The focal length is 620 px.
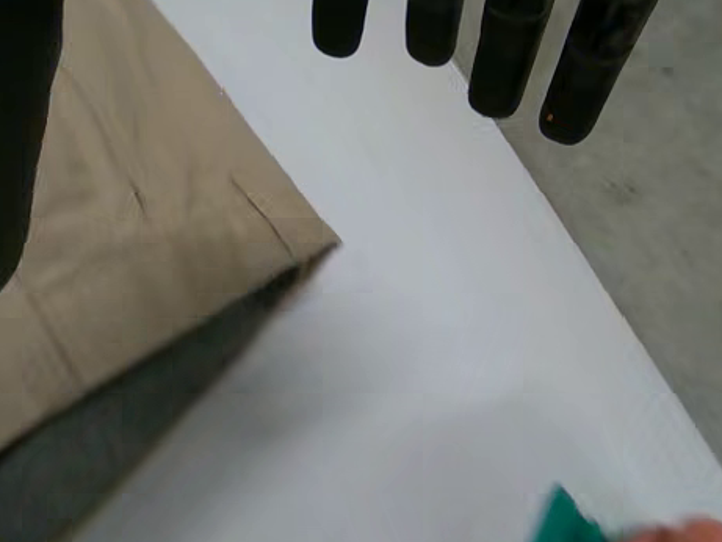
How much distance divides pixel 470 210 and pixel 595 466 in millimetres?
234

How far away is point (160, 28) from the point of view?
0.405m

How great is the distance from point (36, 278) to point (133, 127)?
121 mm

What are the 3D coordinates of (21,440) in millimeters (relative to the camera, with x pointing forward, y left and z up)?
(237, 136, -68)

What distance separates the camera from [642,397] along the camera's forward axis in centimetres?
59.6

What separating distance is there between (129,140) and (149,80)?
0.052 meters

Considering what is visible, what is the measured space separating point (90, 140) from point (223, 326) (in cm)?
12.9

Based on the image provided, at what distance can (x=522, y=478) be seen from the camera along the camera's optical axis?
419 mm

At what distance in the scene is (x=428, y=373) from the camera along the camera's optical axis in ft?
1.355

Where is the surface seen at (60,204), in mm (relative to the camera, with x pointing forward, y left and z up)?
(304, 153, 34)

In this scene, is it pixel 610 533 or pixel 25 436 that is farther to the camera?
pixel 610 533

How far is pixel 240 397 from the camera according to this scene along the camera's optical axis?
313 mm

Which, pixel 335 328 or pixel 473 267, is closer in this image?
pixel 335 328

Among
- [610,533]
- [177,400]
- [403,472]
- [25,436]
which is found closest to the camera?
[25,436]

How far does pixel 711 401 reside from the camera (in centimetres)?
62.9

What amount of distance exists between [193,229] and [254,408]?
0.357ft

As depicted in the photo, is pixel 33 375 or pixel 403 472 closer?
pixel 33 375

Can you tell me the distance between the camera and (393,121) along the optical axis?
562 millimetres

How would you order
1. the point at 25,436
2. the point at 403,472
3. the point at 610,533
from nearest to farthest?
1. the point at 25,436
2. the point at 403,472
3. the point at 610,533

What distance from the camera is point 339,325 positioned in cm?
38.4

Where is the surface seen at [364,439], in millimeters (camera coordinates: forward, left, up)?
(350, -1, -95)

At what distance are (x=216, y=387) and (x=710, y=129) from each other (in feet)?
1.717

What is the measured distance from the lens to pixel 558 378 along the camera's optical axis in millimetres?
514
